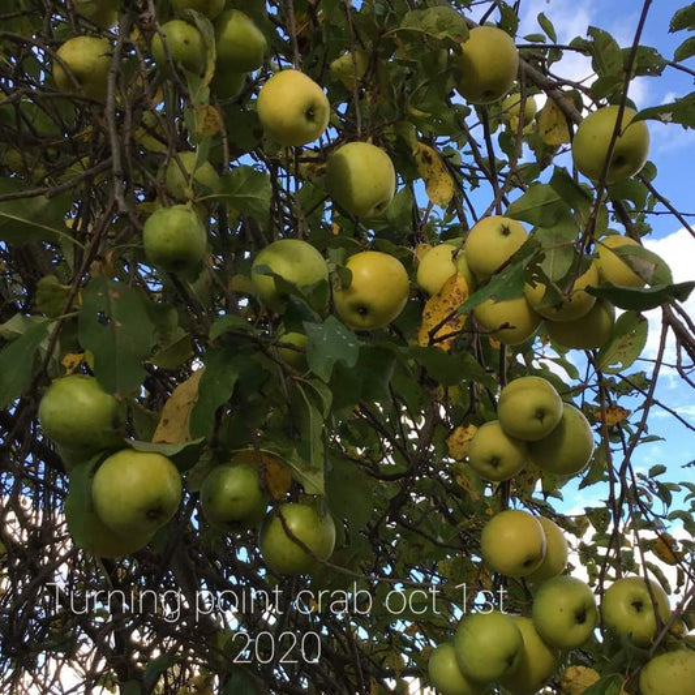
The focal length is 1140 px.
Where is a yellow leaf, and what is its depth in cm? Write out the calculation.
Pixel: (443, 314)
Edge pixels: (430, 344), (460, 274)
Apparent size = √((460 − 430)² + (344 − 274)²) = 76 px
Actual size ≈ 6.2 cm
Depth = focal length × actual size / apparent size = 1140 × 6.2 / 76 = 93.0 cm
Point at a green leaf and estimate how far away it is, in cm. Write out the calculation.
Pixel: (116, 334)
Edge pixels: (104, 278), (128, 393)
Apparent size = √((128 − 104)² + (393 − 278)²) = 117 px
Actual size ≈ 7.9 cm
Depth = focal length × actual size / apparent size = 1140 × 7.9 / 117 = 77.0 cm
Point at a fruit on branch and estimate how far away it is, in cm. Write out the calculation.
Pixel: (136, 492)
Edge pixels: (93, 502), (180, 480)
Apparent size = √((180 − 93)² + (502 − 480)²) = 90 px
Actual size ≈ 6.0 cm
Depth = focal length × actual size / apparent size = 1140 × 6.0 / 90 = 76.0 cm
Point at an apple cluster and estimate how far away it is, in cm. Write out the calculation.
Pixel: (118, 466)
Edge pixels: (61, 377), (147, 543)
Apparent size = √((147 − 61)² + (543 − 377)²) = 187 px
Actual size ≈ 12.7 cm
Depth = focal length × actual size / apparent size = 1140 × 12.7 / 187 = 77.4 cm
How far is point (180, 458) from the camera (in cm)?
79.2
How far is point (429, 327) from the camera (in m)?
0.937
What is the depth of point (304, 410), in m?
0.850
